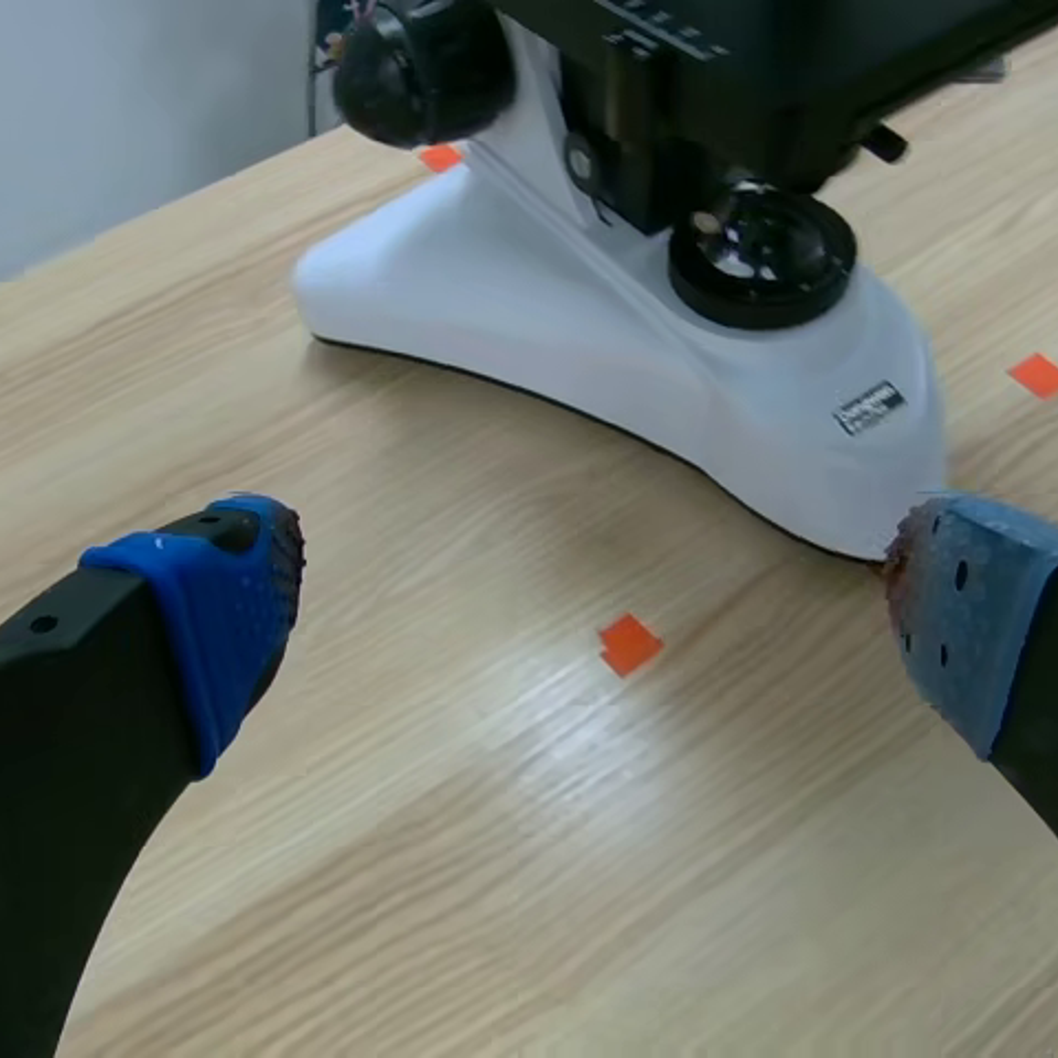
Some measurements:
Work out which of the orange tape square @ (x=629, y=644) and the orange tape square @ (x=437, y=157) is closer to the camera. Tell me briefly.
Closer: the orange tape square @ (x=629, y=644)
